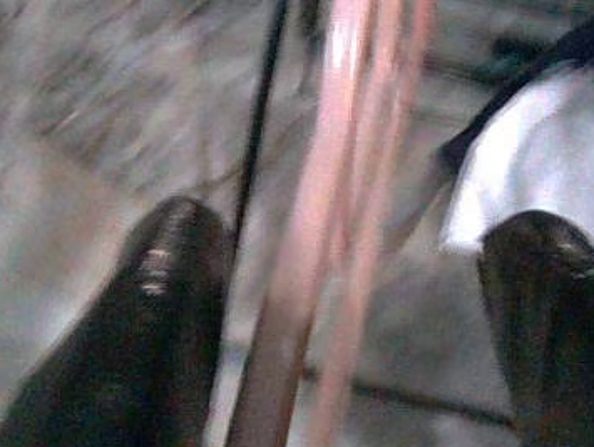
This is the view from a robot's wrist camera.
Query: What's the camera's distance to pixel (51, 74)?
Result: 1.106 meters.
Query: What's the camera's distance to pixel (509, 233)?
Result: 0.097 meters.
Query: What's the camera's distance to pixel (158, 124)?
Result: 1.067 meters.
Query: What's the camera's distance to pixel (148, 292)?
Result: 0.072 meters.
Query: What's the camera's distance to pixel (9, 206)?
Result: 0.922 meters.
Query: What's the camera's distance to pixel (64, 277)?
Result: 0.871 meters.
